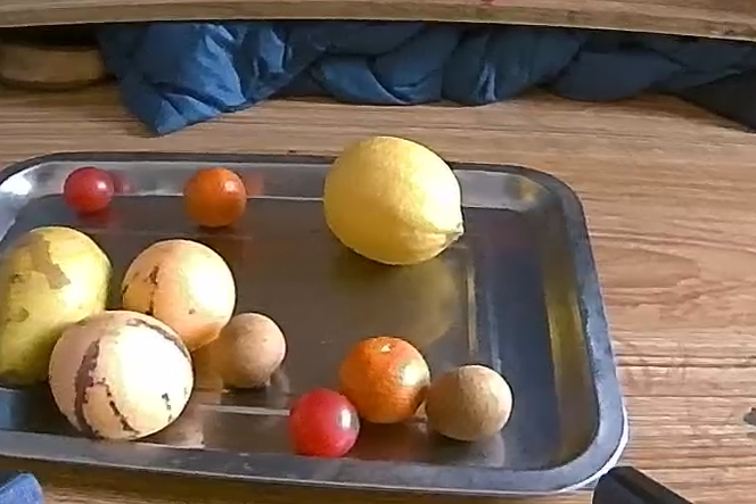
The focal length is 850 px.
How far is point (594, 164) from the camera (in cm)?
44.7
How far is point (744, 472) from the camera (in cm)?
27.8
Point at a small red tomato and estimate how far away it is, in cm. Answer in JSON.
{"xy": [322, 422], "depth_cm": 28.8}
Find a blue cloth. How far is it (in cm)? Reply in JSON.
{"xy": [178, 73], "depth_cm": 49.2}
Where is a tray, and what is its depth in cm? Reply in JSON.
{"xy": [512, 299], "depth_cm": 36.1}
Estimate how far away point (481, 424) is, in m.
0.287
